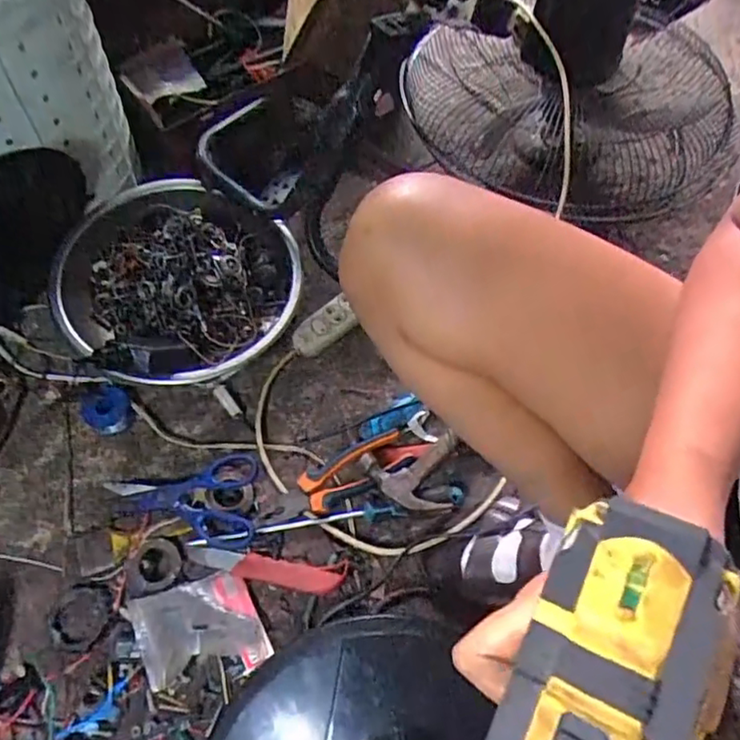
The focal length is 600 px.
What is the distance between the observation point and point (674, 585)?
17.8cm

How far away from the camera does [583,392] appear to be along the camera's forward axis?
474mm

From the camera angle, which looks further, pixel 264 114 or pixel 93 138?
pixel 264 114

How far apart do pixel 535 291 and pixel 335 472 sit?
0.336 meters

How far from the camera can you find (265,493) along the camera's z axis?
0.691 metres

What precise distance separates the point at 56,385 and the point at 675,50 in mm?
1046

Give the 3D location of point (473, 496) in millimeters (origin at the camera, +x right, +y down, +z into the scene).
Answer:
(118, 144, 687)

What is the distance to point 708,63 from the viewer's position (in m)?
0.956

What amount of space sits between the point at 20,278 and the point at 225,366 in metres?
0.297

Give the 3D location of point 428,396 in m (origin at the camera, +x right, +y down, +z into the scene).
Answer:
(0.046, 0.020, 0.475)

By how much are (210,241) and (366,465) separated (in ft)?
1.099

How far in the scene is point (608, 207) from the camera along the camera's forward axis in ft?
2.770

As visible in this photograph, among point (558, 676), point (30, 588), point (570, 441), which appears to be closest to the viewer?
point (558, 676)

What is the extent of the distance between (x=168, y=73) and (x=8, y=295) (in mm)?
422

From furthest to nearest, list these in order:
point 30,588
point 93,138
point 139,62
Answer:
1. point 139,62
2. point 93,138
3. point 30,588

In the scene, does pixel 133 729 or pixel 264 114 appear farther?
pixel 264 114

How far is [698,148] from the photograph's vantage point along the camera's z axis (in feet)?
2.870

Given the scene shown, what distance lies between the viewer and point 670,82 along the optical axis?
3.013 feet

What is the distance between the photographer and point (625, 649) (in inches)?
6.94

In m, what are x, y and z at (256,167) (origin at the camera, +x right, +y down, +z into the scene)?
(-0.174, -0.311, 0.930)

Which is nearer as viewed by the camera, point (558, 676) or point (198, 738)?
point (558, 676)

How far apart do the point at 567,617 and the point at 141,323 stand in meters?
0.692

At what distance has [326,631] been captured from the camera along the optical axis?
1.782 ft
